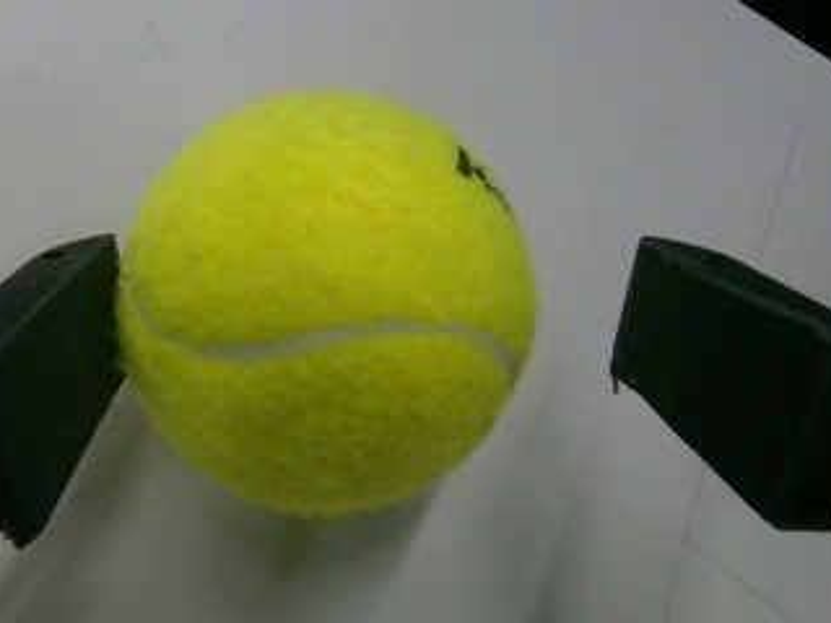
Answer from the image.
**The tennis ball: how wide in centimetres? A rough figure will do.**
6

**What is the distance between the camera and the tennis ball in centimetres? A rough figure will do.**
6

